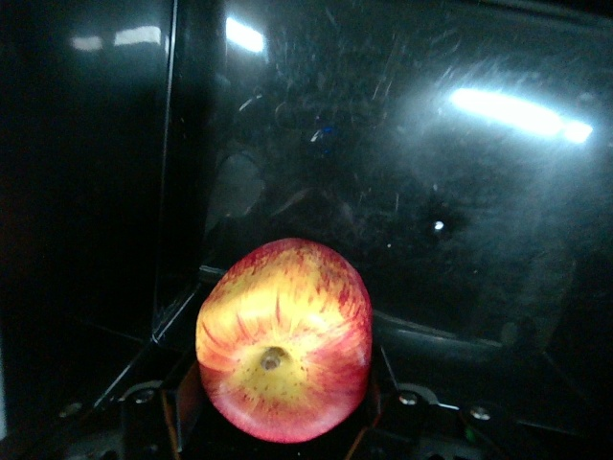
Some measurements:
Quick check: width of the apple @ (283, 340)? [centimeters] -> Around 6.2 cm.
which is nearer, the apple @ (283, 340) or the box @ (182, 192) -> The apple.
